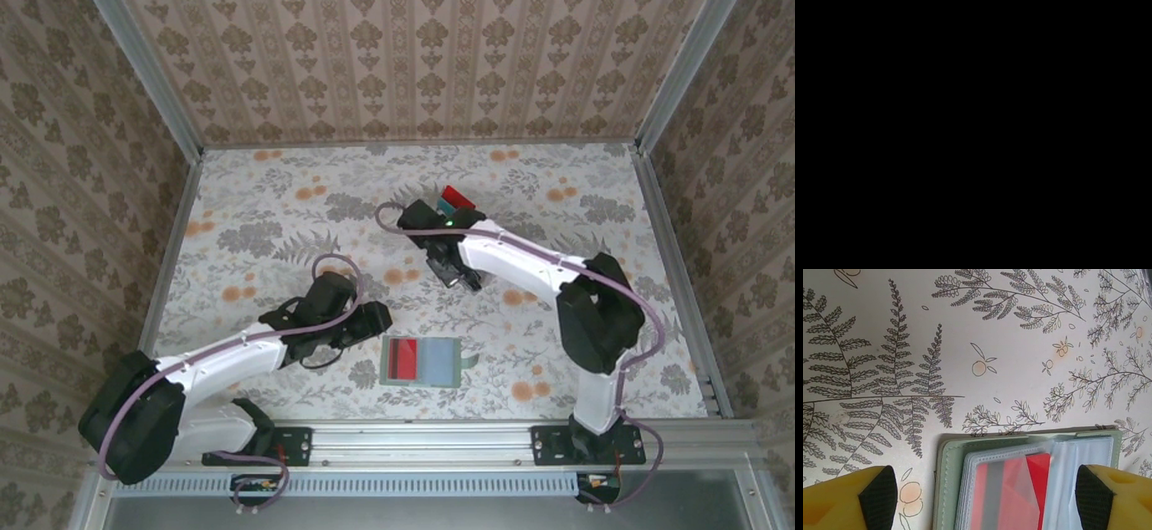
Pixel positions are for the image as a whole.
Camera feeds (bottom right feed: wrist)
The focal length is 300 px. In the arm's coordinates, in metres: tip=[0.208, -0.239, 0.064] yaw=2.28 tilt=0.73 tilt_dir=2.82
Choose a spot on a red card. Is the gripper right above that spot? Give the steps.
Red card: pixel (1038, 480)
Going straight down, the gripper lands at: (916, 437)
Offset right in the picture ≈ 0.068 m
Offset up in the picture ≈ -0.036 m
Picture right, in the arm's axes = (cos(yaw), sin(yaw)) = (cos(2.28), sin(2.28)) = (-0.651, 0.759)
Picture up, in the arm's axes = (-sin(yaw), cos(yaw)) = (-0.759, -0.651)
Move = offset right × picture right + offset up × picture up = 0.068 × (-0.651, 0.759) + (-0.036) × (-0.759, -0.651) = (-0.017, 0.075) m
Goal = tip + move = (0.208, -0.239) + (-0.017, 0.075) = (0.191, -0.164) m
Distance to move = √((-0.017)² + 0.075²) = 0.077 m
Lined up (within 0.02 m)? 0.077 ≥ 0.02, so no
